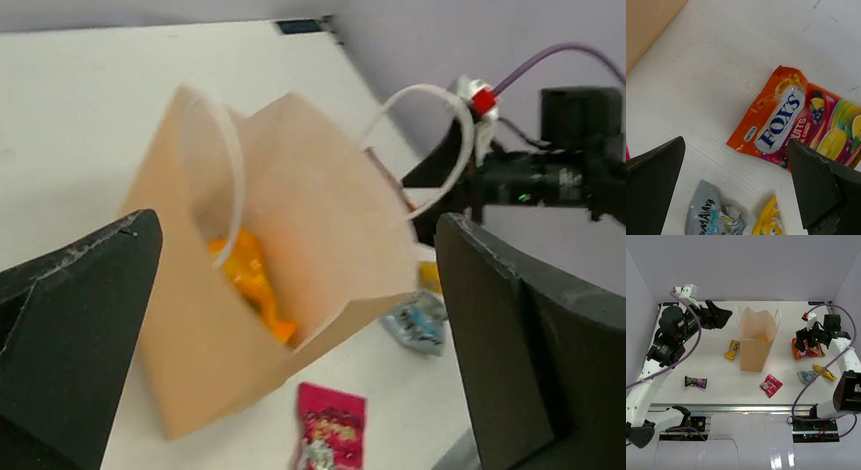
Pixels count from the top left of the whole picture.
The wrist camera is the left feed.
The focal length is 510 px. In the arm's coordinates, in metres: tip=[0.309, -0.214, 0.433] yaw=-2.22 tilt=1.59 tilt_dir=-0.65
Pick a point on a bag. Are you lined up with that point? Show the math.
Bag: at (343, 220)
Spot straight below the gripper: (83, 460)
Offset right in the picture ≈ 0.144 m
Offset up in the picture ≈ 0.171 m
Picture right, in the arm's axes = (cos(yaw), sin(yaw)) = (cos(-2.22), sin(-2.22)) = (-0.605, -0.797)
Picture up, in the arm's axes = (-sin(yaw), cos(yaw)) = (0.797, -0.605)
Move = offset right * picture right + offset up * picture up = 0.144 * (-0.605, -0.797) + 0.171 * (0.797, -0.605) = (0.049, -0.218) m
Goal = tip + move = (0.309, -0.214) + (0.049, -0.218) = (0.358, -0.432) m
Length of the move = sqrt(0.049^2 + (-0.218)^2) = 0.223 m
Lined up (within 0.02 m)? 0.223 >= 0.02, so no
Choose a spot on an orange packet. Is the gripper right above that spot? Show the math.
Orange packet: at (249, 278)
Spot straight below the gripper: (83, 460)
Offset right in the picture ≈ 0.094 m
Offset up in the picture ≈ 0.144 m
Picture right, in the arm's axes = (cos(yaw), sin(yaw)) = (cos(-2.22), sin(-2.22)) = (-0.605, -0.797)
Picture up, in the arm's axes = (-sin(yaw), cos(yaw)) = (0.797, -0.605)
Move = offset right * picture right + offset up * picture up = 0.094 * (-0.605, -0.797) + 0.144 * (0.797, -0.605) = (0.058, -0.162) m
Goal = tip + move = (0.309, -0.214) + (0.058, -0.162) = (0.367, -0.376) m
Length of the move = sqrt(0.058^2 + (-0.162)^2) = 0.172 m
Lined up (within 0.02 m)? 0.172 >= 0.02, so no
